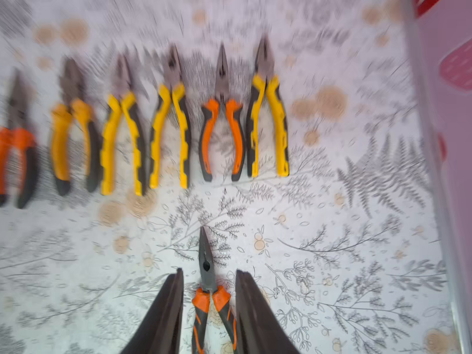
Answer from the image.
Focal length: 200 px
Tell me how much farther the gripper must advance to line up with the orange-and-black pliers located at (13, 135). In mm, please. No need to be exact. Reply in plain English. About 171 mm.
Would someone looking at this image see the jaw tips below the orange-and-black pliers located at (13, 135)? Yes.
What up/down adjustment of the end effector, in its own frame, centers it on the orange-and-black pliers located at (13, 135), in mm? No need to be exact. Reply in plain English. Offset is 18 mm up.
